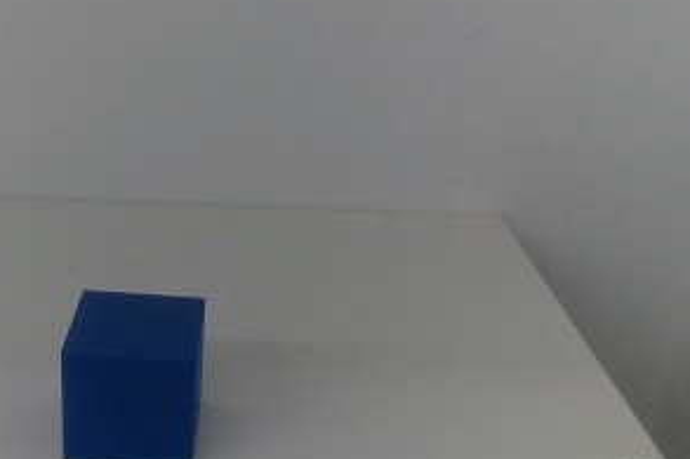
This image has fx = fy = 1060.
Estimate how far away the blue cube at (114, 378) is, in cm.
39.8
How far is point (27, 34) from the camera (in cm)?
61.9
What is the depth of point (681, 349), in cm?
72.0
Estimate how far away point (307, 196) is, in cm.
67.2
